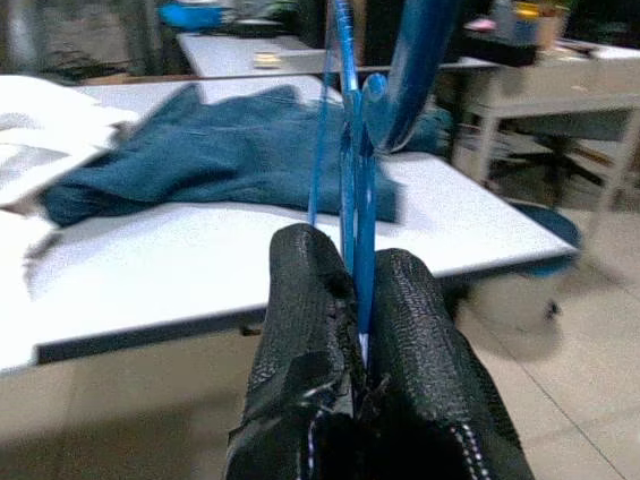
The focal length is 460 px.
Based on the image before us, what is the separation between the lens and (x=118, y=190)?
375 millimetres

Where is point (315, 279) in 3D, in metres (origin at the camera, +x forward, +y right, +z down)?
(0.075, -0.001, 0.006)

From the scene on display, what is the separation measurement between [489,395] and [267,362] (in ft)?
0.101

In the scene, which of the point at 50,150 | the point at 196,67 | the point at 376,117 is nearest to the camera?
the point at 376,117

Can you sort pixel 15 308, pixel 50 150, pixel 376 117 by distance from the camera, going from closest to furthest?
1. pixel 376 117
2. pixel 15 308
3. pixel 50 150

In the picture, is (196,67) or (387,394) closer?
(387,394)

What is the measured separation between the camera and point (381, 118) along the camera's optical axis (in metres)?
0.062

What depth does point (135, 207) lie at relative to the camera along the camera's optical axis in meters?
0.396

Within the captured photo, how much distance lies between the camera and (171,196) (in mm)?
411

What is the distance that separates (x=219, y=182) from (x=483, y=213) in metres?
0.241

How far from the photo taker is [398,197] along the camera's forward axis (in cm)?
38.0

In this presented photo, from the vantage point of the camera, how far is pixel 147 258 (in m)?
0.336

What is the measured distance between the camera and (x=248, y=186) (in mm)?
410

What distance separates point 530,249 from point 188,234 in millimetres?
269

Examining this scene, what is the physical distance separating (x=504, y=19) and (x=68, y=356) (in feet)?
3.889

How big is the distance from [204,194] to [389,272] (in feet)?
1.160

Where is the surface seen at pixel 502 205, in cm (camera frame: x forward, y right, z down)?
(42.0, 16.7, -3.2)

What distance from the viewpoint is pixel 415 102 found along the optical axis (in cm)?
5.6

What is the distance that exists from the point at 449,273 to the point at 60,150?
12.66 inches

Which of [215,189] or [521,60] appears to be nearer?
[215,189]

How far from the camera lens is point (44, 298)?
29.4 centimetres

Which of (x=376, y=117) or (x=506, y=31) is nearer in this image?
(x=376, y=117)

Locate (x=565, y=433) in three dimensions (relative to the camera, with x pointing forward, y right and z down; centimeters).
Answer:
(103.5, 54.7, 43.0)
